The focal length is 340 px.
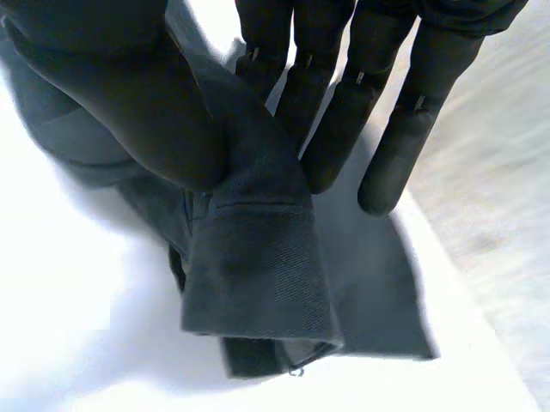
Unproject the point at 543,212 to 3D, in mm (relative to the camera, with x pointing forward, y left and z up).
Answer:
(439, -355, -12)

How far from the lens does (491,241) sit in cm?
48.0

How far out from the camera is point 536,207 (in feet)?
1.453

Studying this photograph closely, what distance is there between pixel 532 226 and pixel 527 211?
0.79 inches

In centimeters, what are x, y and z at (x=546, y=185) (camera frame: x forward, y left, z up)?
(43.5, -35.7, 2.3)

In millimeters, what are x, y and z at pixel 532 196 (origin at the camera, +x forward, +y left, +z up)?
(446, -347, 9)

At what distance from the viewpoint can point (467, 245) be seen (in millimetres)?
501

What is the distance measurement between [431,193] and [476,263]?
12.1 cm

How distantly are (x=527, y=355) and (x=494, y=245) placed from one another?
15.2 centimetres

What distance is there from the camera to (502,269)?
0.472 m

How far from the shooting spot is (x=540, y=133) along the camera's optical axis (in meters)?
0.439

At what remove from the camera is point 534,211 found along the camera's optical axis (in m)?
0.445

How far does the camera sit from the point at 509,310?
46.8 cm

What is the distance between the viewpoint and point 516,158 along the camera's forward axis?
1.501ft

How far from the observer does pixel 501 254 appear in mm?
472
